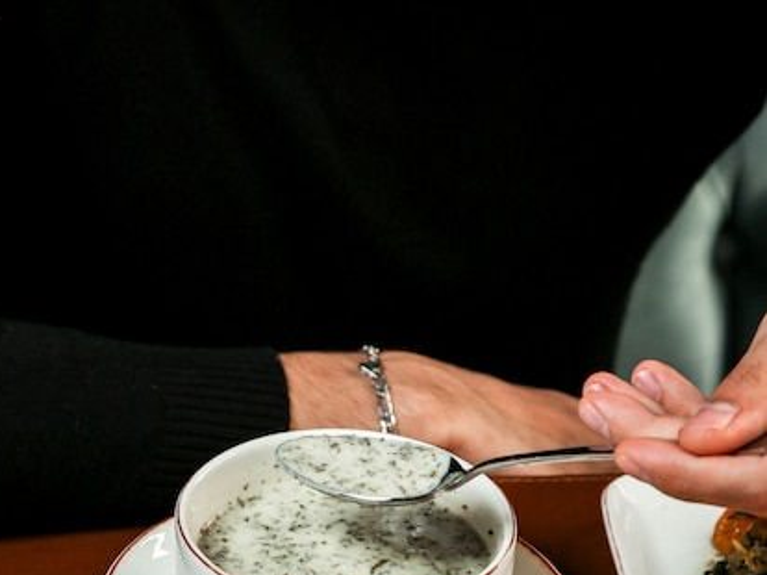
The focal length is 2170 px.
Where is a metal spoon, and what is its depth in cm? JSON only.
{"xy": [395, 464], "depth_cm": 82.0}
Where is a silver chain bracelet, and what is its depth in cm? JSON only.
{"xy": [378, 388], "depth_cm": 94.5}
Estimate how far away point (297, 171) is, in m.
1.082
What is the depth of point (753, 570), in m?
0.795
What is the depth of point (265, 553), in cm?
78.4
